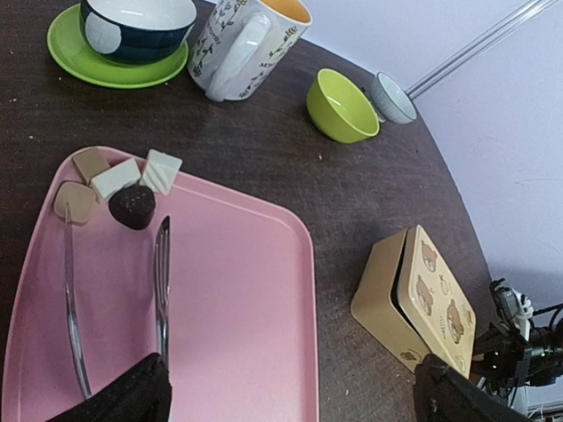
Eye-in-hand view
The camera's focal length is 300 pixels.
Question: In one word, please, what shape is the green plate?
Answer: Round

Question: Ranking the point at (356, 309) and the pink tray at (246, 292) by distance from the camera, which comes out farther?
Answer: point at (356, 309)

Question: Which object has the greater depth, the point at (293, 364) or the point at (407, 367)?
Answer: point at (407, 367)

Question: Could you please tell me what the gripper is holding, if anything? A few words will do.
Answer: Nothing, it appears empty

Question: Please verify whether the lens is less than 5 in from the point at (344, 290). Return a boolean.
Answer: false

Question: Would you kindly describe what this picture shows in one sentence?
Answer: A dark wooden table holds a pink tray with small blocks and metal utensils, along with bowls, a mug, a green plate and a beige box decorated with bears, while black gripper fingers show at the bottom edge.

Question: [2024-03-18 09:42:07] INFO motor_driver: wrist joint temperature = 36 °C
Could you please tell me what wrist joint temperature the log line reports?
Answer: The log line reports a wrist joint temperature of 36 °C.

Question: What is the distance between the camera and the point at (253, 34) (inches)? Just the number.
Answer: 8.2

